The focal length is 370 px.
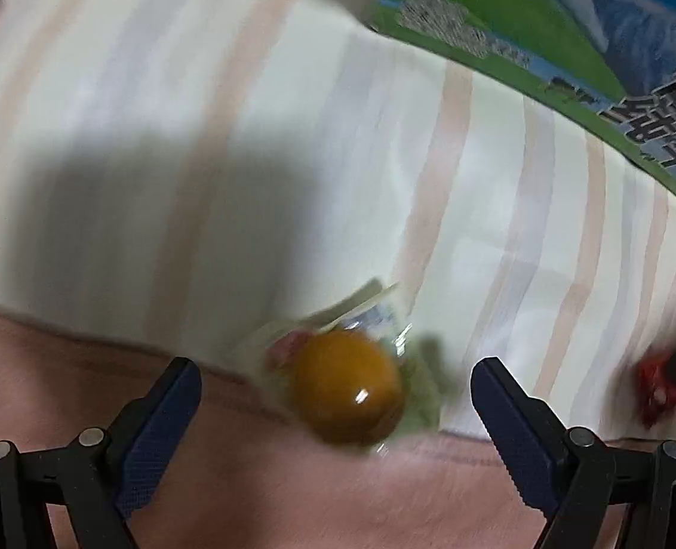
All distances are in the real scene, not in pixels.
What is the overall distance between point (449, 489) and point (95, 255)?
0.162 meters

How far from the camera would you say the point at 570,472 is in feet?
0.201

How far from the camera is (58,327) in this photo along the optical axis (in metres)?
0.102

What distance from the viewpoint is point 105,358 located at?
0.356 feet

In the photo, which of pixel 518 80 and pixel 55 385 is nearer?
pixel 55 385

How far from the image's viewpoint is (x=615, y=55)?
0.290ft

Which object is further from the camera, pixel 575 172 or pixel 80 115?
pixel 575 172

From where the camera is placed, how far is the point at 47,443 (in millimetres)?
102

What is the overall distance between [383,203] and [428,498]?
0.119 meters

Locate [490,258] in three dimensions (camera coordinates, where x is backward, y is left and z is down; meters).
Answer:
(-0.124, -0.055, -0.006)

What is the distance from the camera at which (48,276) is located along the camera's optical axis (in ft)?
0.324

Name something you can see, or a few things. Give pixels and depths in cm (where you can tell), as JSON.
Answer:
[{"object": "printed box", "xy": [589, 12], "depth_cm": 7.7}, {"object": "jelly cup", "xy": [346, 386]}]

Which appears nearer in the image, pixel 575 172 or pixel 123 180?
pixel 123 180

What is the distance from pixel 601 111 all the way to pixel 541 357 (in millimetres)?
114

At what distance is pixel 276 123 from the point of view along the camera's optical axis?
111 millimetres

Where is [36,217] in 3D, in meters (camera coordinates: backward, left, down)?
(-0.095, 0.105, -0.019)

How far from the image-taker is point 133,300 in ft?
0.358

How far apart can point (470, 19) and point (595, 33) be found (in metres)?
0.048
